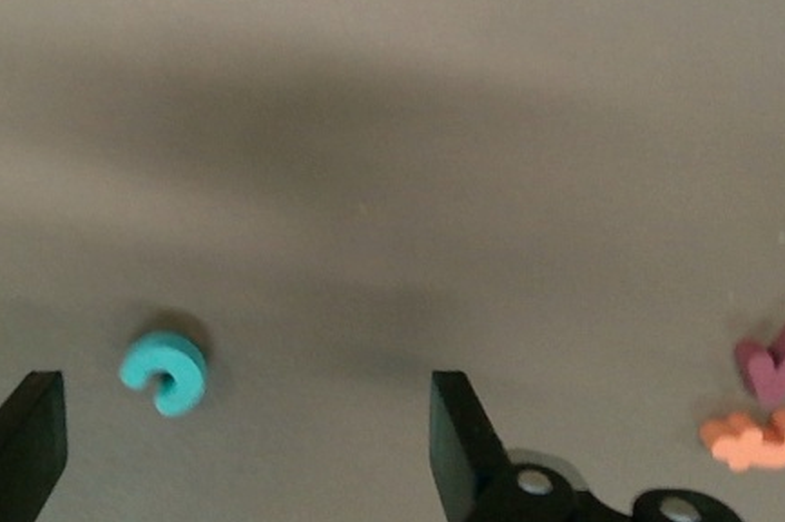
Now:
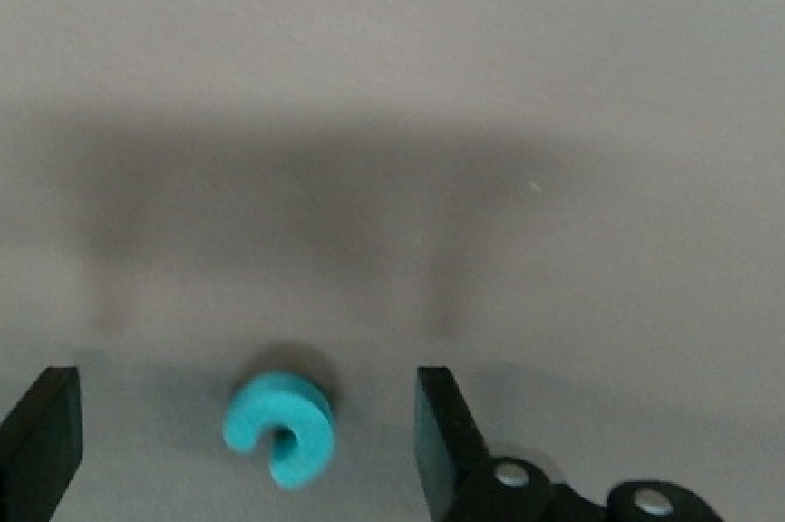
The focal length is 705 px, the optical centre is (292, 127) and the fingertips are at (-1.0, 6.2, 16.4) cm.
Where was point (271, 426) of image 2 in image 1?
[157, 371]
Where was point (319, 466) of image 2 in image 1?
[192, 401]
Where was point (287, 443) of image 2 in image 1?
[168, 383]
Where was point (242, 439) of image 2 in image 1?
[134, 379]
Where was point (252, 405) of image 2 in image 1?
[144, 354]
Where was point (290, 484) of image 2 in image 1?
[170, 413]
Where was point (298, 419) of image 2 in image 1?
[177, 368]
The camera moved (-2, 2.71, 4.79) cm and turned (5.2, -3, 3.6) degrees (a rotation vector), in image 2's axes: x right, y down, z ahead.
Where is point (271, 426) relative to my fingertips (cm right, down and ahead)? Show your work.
In image 1: (157, 371)
Lens distortion: small
Corrected for the turn = (157, 371) rotated by (-5.2, 3, -3.6) degrees = (209, 450)
Shift in x = 209 - 271 = -62 px
Pixels from centre = 209 - 292 = -83 px
Depth = (focal length * move right - pixels from centre * move ahead) / shift = (705 * (-2) - (-83) * 4.79) / (-62) = (-1410 - (-397.57)) / (-62) = -1012.43 / (-62) = 16.3 cm
Right of the camera = (x - centre x) * depth / focal length = (271 - 292) * 16.3 / 705 = -0.5 cm
Down from the camera = (y - centre y) * depth / focal length = (426 - 127) * 16.3 / 705 = 6.9 cm
From the fingertips = (right, down, depth) - fingertips = (-0.5, 6.9, 16.3) - (-1.0, 6.2, 16.4) = (0.5, 0.7, -0.1) cm
Between the fingers? yes
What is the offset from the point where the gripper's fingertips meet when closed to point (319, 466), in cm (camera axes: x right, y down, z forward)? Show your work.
In image 1: (192, 401)
Lens distortion: small
Corrected for the turn = (192, 401) rotated by (-5.2, 3, -3.6) degrees = (246, 481)
Shift in x = 246 - 319 = -73 px
Pixels from centre = 246 - 292 = -46 px
Depth = (focal length * move right - pixels from centre * move ahead) / shift = (705 * (-2) - (-46) * 4.79) / (-73) = (-1410 - (-220.34)) / (-73) = -1189.66 / (-73) = 16.3 cm
Right of the camera = (x - centre x) * depth / focal length = (319 - 292) * 16.3 / 705 = 0.6 cm
Down from the camera = (y - centre y) * depth / focal length = (466 - 127) * 16.3 / 705 = 7.8 cm
From the fingertips = (right, down, depth) - fingertips = (0.6, 7.8, 16.3) - (-1.0, 6.2, 16.4) = (1.6, 1.6, -0.1) cm
Between the fingers? maybe
